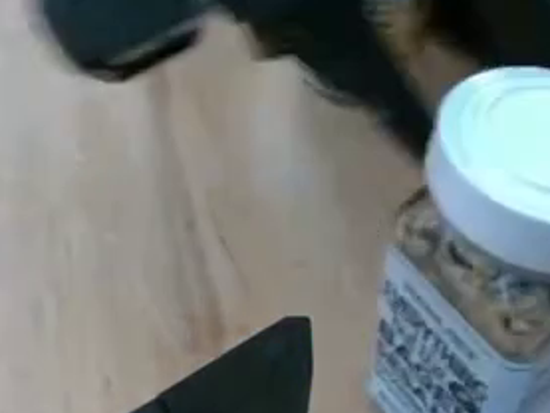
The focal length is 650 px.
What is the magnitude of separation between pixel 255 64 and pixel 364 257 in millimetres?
124

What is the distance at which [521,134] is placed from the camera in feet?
0.366

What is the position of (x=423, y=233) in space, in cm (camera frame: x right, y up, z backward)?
(3.0, -0.5, -12.7)

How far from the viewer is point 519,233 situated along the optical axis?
0.105 metres

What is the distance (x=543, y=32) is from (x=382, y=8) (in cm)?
8.6

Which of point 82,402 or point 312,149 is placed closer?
point 82,402

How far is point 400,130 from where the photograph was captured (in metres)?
0.175

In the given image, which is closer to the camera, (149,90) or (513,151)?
(513,151)

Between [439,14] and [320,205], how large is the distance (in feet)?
0.444

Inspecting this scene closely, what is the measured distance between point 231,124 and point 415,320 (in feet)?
0.526

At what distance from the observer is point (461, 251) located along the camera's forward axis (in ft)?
0.386

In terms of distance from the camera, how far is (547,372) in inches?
5.01

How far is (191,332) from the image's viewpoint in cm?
21.0

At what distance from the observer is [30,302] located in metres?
0.221

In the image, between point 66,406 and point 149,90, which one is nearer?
point 66,406

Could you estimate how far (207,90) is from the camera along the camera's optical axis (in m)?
0.297

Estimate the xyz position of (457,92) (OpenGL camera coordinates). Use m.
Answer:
(0.035, 0.022, -0.120)
